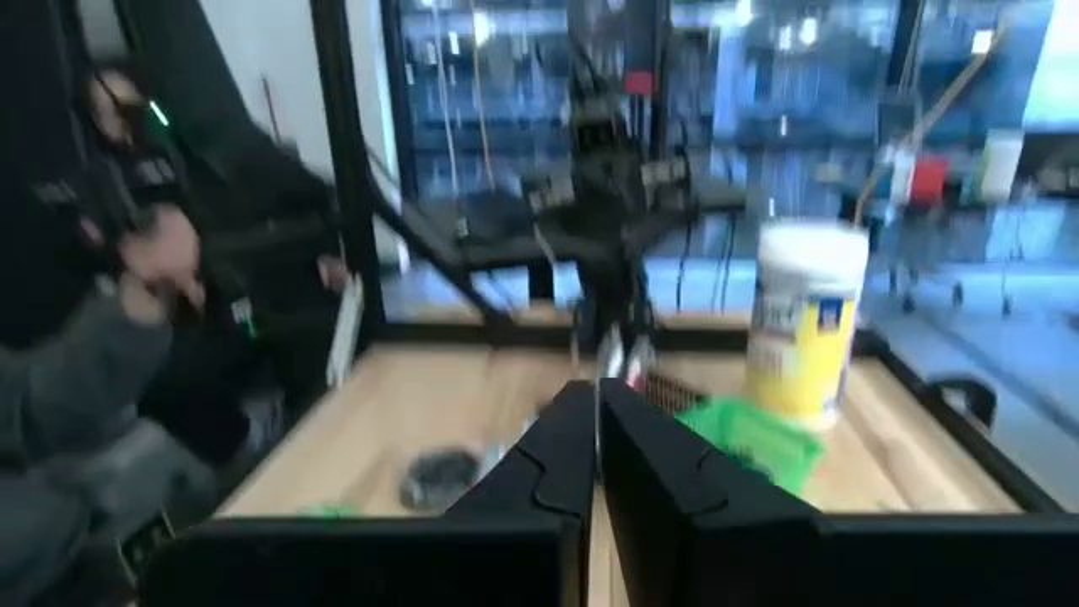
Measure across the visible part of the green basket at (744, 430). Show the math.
True span: about 11.8 cm
Edge pixels: (700, 405), (811, 469)
Span in the image = sqrt((811 - 700)^2 + (469 - 405)^2) = 128 px
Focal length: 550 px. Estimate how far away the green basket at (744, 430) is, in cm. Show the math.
Depth = focal length * true span / span in the image = 550 * 11.8 / 128 = 50.7 cm
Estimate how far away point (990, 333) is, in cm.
279.9
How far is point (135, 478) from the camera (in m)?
0.817
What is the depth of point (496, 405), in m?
0.678
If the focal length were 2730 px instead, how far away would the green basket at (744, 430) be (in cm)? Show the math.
Depth = focal length * true span / span in the image = 2730 * 11.8 / 128 = 251.7 cm
